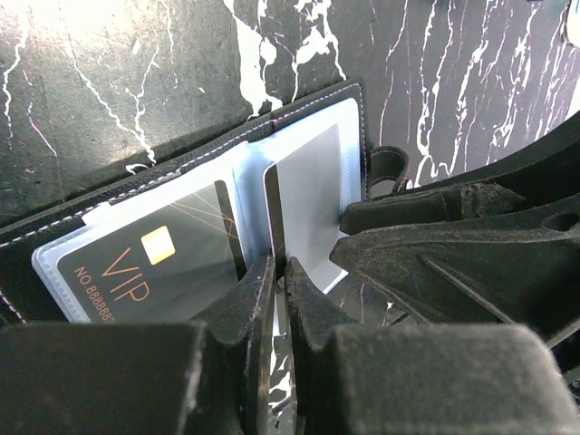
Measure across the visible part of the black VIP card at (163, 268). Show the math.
Physical size ≈ 5.5 cm
Endpoints: (83, 308), (237, 232)
Apparent size = √((237 − 83)² + (308 − 232)²) = 172 px
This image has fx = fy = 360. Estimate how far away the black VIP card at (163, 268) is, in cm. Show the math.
Depth = focal length × physical size / apparent size = 360 × 5.5 / 172 = 11.5 cm
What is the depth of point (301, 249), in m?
0.15
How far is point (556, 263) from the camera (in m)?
0.12
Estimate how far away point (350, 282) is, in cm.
21.8
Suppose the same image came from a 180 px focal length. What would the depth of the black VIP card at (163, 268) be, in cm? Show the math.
Depth = focal length × physical size / apparent size = 180 × 5.5 / 172 = 5.8 cm
